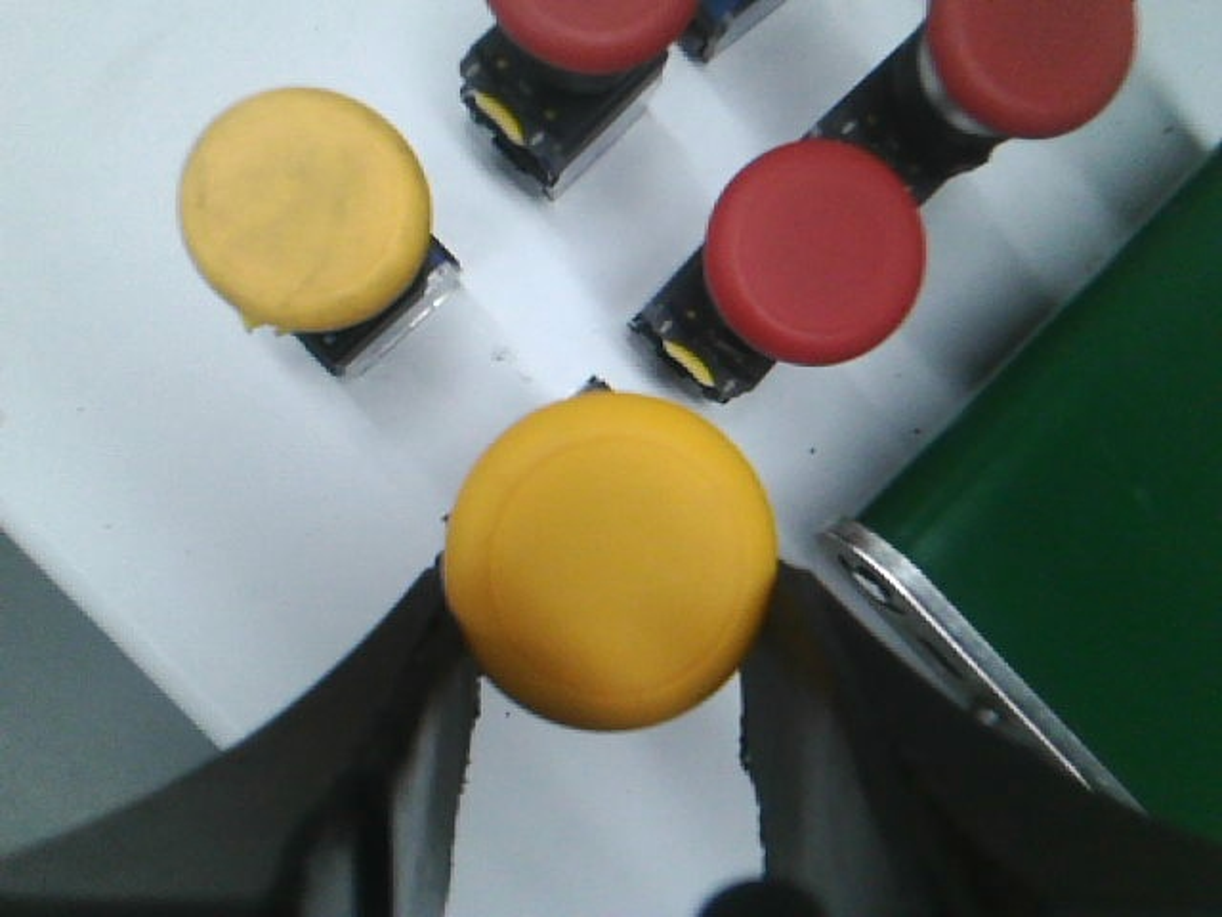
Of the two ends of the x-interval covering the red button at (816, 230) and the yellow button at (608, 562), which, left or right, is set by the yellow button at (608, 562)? left
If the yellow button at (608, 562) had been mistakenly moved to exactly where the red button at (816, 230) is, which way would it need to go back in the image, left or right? left
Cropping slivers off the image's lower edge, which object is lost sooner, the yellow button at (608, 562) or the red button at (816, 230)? the yellow button
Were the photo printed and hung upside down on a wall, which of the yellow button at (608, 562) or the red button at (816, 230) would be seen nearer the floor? the red button
